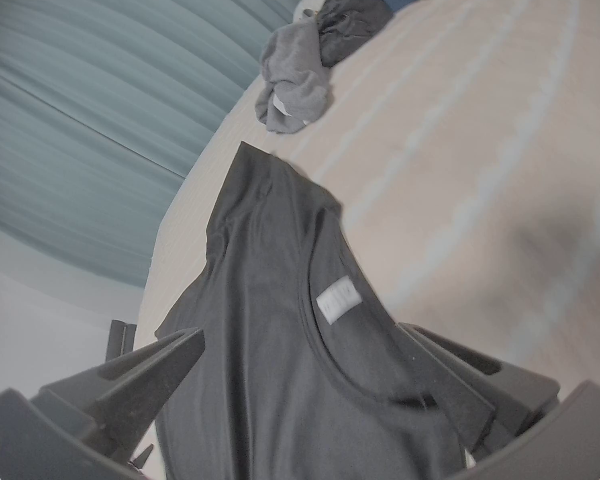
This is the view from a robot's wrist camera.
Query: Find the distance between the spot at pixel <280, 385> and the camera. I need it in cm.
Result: 16.8 cm
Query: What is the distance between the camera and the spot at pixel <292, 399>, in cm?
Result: 15.4 cm
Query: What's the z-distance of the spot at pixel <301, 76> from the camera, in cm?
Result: 24.9 cm
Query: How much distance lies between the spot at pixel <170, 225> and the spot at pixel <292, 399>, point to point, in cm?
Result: 98.4 cm
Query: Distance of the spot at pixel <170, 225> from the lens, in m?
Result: 0.897 m
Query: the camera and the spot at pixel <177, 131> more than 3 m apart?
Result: No
